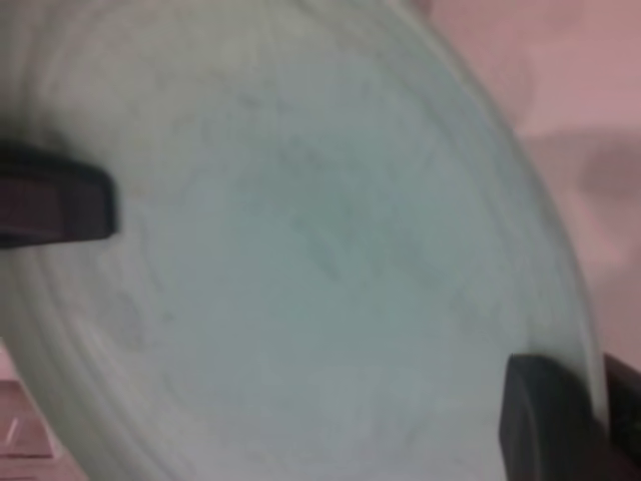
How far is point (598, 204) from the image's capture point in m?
0.23

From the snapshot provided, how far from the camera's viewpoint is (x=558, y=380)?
0.361 feet

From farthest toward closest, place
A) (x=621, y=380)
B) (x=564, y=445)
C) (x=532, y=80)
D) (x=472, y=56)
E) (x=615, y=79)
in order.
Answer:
(x=472, y=56)
(x=532, y=80)
(x=615, y=79)
(x=621, y=380)
(x=564, y=445)

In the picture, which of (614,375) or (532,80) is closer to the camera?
(614,375)

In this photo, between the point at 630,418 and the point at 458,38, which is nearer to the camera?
the point at 630,418

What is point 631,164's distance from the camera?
222 millimetres

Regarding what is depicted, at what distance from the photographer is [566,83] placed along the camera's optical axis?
0.25 metres

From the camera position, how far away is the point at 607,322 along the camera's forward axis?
0.22 meters

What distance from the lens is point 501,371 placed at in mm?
132

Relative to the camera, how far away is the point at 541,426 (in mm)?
96

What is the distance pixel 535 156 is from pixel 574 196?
0.03m

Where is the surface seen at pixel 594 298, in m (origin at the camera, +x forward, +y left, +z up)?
(0.223, -0.101, -0.019)

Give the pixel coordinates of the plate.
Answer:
(300, 251)

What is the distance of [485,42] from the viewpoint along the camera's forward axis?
0.929 feet

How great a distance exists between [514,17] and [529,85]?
0.04 metres

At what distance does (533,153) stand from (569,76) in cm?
3.3

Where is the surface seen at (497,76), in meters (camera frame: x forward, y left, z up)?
(0.275, -0.081, 0.076)

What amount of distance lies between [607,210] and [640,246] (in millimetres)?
18
